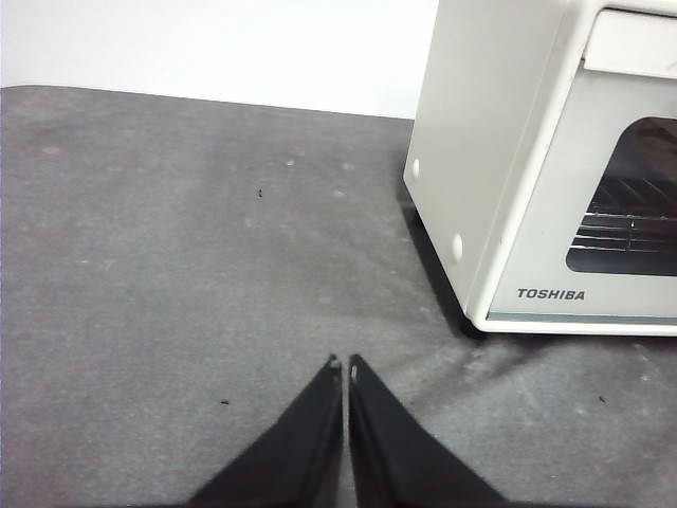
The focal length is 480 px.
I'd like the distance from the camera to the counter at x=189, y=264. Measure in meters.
0.350 m

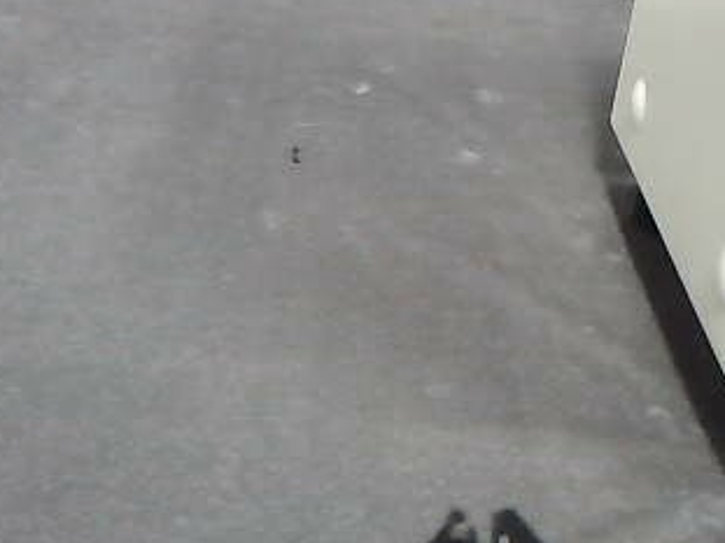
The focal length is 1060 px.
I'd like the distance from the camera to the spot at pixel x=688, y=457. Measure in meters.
0.309 m

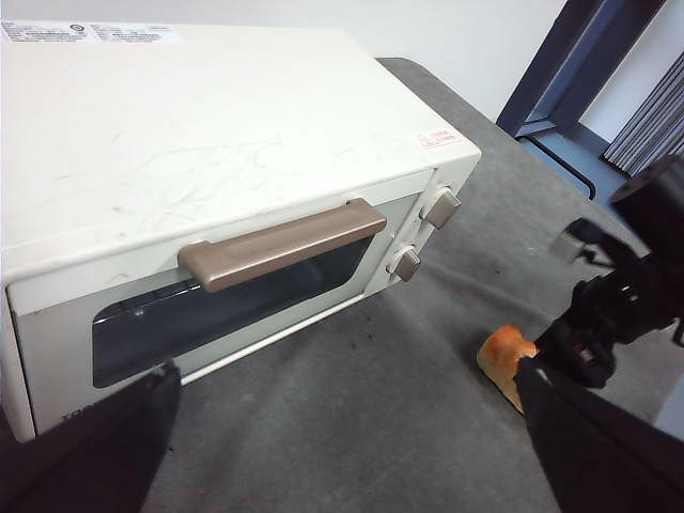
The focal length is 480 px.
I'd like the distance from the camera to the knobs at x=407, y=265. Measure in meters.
0.471 m

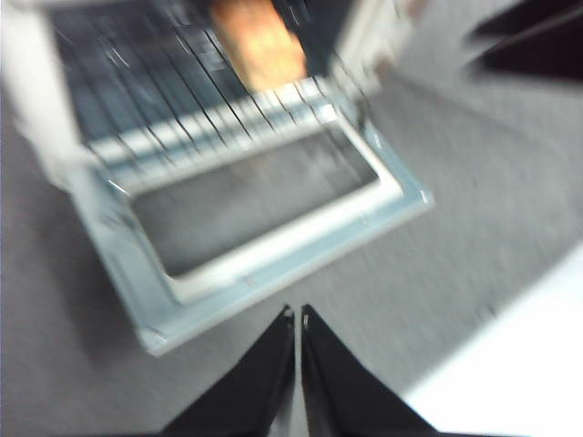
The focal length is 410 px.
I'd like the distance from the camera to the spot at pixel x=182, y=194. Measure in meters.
0.388 m

